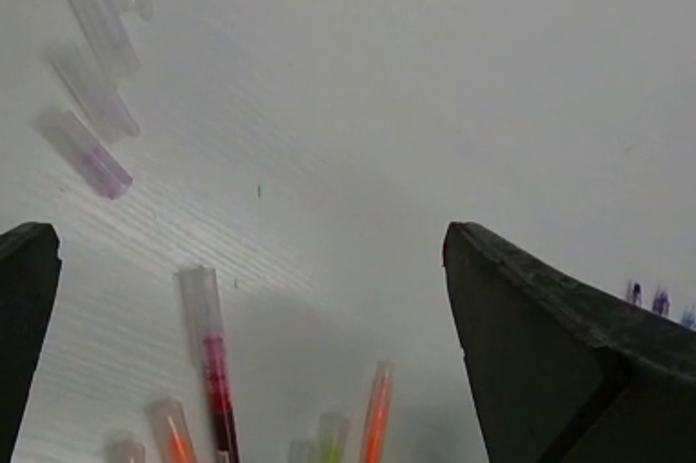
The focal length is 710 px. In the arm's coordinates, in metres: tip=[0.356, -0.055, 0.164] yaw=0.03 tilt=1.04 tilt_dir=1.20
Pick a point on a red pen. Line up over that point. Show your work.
Red pen: pixel (197, 280)
Where the gripper would land: (47, 211)
Offset right in the picture ≈ 0.065 m
Offset up in the picture ≈ -0.032 m
Picture right, in the arm's axes = (cos(yaw), sin(yaw)) = (cos(0.03), sin(0.03)) = (1.000, 0.030)
Picture up, in the arm's axes = (-sin(yaw), cos(yaw)) = (-0.030, 1.000)
Move = offset right × picture right + offset up × picture up = 0.065 × (1.000, 0.030) + (-0.032) × (-0.030, 1.000) = (0.066, -0.030) m
New position = tip + move = (0.356, -0.055) + (0.066, -0.030) = (0.422, -0.085) m
Distance to move = √(0.066² + (-0.030)²) = 0.072 m
Already lined up (within 0.02 m)? 0.072 ≥ 0.02, so no
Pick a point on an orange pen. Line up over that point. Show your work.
Orange pen: pixel (384, 384)
Where the gripper would land: (47, 211)
Offset right in the picture ≈ 0.175 m
Offset up in the picture ≈ -0.095 m
Picture right, in the arm's axes = (cos(yaw), sin(yaw)) = (cos(0.03), sin(0.03)) = (1.000, 0.030)
Picture up, in the arm's axes = (-sin(yaw), cos(yaw)) = (-0.030, 1.000)
Move = offset right × picture right + offset up × picture up = 0.175 × (1.000, 0.030) + (-0.095) × (-0.030, 1.000) = (0.178, -0.090) m
New position = tip + move = (0.356, -0.055) + (0.178, -0.090) = (0.534, -0.145) m
Distance to move = √(0.178² + (-0.090)²) = 0.199 m
Already lined up (within 0.02 m)? 0.199 ≥ 0.02, so no
